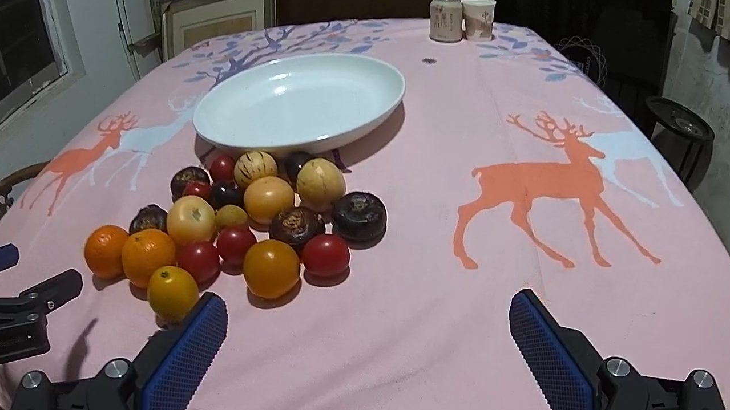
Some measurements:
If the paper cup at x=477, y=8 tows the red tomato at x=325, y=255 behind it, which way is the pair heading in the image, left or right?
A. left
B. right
B.
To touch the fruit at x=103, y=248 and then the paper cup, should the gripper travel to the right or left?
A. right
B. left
A.
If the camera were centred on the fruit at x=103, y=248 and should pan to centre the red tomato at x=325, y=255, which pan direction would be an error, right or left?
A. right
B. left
B.
